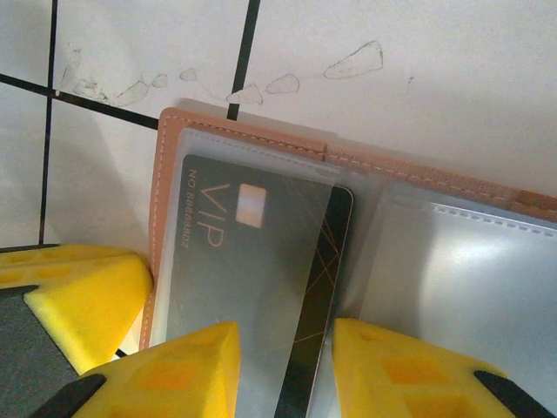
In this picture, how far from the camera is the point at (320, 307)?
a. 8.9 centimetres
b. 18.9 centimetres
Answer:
a
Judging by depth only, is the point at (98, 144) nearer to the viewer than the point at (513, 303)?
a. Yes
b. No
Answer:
b
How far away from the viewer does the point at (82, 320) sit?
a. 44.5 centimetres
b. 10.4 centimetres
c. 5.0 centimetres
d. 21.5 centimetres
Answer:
b
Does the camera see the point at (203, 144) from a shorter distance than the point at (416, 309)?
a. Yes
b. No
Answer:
b
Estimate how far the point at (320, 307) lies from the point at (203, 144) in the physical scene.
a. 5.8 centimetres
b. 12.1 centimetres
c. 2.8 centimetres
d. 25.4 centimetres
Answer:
a
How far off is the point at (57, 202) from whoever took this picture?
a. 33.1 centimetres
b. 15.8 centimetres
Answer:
b
